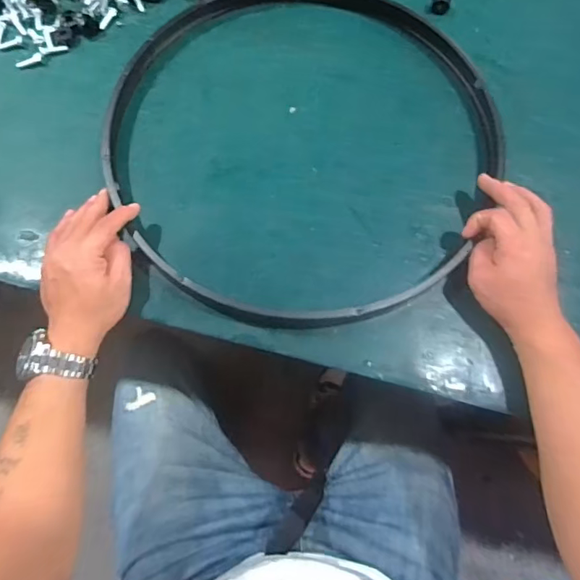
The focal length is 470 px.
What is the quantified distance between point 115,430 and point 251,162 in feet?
1.39

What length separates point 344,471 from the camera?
27.19 inches

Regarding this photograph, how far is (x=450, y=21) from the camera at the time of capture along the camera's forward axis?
1.993 feet

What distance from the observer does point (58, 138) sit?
0.53m

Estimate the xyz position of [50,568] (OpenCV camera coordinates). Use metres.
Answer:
(-0.194, 0.218, 0.412)

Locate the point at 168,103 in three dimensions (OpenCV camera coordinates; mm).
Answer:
(-152, -231, 547)

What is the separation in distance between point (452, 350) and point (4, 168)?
519mm

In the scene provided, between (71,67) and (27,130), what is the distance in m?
0.11

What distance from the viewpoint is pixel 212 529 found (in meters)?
0.59

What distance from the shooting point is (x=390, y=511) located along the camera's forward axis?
0.60 metres

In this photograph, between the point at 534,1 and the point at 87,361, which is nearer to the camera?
the point at 87,361

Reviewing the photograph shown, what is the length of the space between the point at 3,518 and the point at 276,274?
11.89 inches

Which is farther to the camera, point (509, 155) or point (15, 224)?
point (509, 155)

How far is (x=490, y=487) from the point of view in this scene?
116.8cm

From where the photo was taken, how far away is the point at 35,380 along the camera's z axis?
42.5cm

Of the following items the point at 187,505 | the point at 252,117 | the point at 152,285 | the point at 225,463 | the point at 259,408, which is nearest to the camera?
the point at 152,285

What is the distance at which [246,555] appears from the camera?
1.808 ft

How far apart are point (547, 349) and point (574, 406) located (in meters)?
0.05

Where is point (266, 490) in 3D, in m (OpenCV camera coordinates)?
(-0.033, 0.245, 0.647)

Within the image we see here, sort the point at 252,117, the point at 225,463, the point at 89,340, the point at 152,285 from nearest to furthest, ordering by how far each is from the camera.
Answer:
the point at 89,340
the point at 152,285
the point at 252,117
the point at 225,463

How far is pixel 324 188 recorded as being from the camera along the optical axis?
0.53 meters

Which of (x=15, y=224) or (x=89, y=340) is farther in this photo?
(x=15, y=224)

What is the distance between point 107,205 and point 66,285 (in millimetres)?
99
